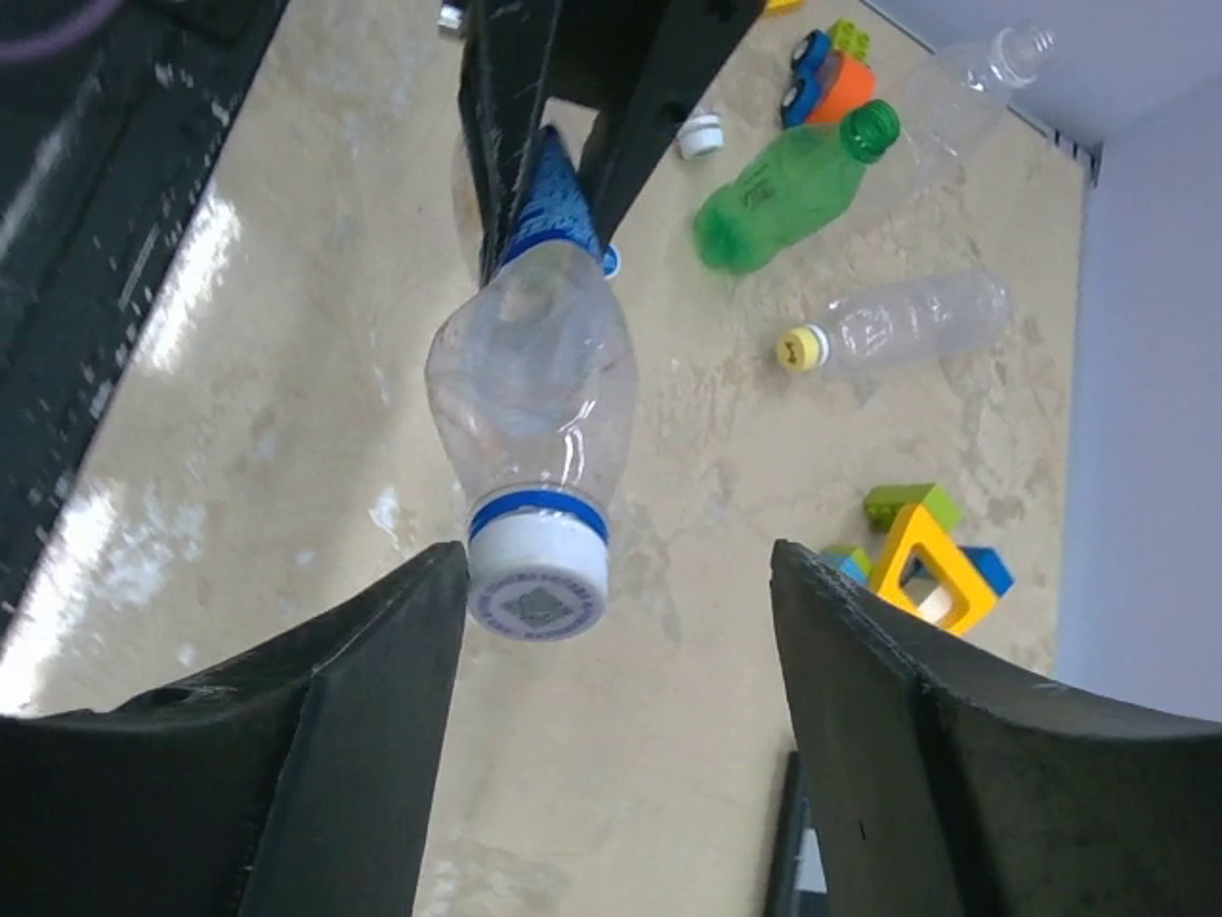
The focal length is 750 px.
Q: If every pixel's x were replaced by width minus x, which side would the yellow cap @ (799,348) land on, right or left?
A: Left.
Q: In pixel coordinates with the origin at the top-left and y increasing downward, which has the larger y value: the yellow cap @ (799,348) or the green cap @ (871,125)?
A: The yellow cap.
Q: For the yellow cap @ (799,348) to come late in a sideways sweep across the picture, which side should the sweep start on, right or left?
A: Left.
